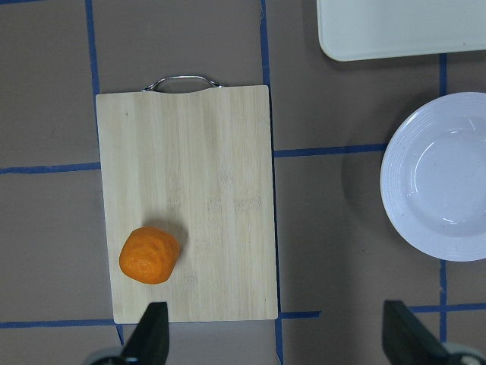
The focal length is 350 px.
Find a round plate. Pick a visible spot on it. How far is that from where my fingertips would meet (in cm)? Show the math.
Where the fingertips would meet: at (272, 310), depth ≈ 16.0 cm
Round plate: at (433, 182), depth ≈ 49.3 cm
Forward = object depth − fingertip depth = 49.3 − 16.0 = 33.3 cm
Right of the fingertips ≈ 25.1 cm
Down from the fingertips ≈ -6.0 cm
Total distance = √(forward² + right² + down²) = √(33.3² + 25.1² + (-6.0)²) = 42.1 cm
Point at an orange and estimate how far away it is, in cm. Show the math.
Position in the image: (150, 251)
Opposite edges: (137, 279), (161, 230)
Size in pixels = √((161 − 137)² + (279 − 230)²) = 55 px
Physical size ≈ 6.7 cm
Depth = focal length × physical size ÷ size in pixels = 350 × 6.7 ÷ 55 = 42.6 cm
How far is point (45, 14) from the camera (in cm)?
49.4
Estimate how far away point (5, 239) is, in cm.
52.8
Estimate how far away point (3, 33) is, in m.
0.499
